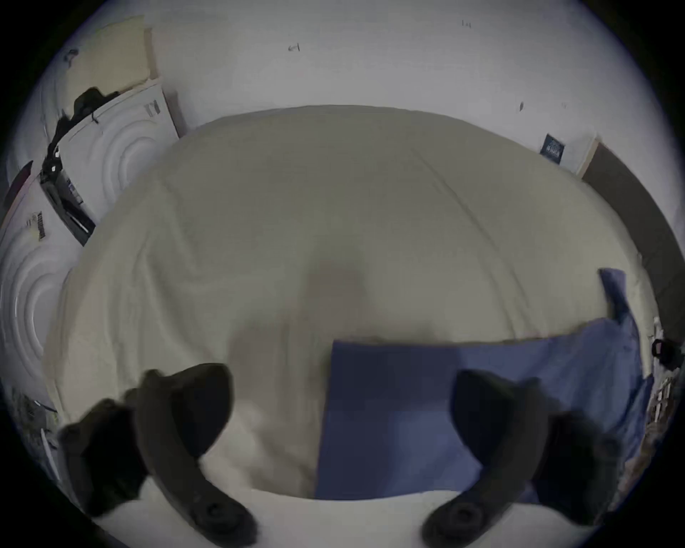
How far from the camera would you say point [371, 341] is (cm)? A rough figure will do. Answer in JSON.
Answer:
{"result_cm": 13}
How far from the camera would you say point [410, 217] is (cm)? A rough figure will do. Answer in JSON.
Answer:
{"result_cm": 20}
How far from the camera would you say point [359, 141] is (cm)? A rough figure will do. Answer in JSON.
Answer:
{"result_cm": 32}
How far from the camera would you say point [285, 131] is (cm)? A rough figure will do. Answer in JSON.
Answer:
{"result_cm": 38}
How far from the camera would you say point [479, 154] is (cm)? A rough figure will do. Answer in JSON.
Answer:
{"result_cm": 33}
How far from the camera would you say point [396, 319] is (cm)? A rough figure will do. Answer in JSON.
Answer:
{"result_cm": 14}
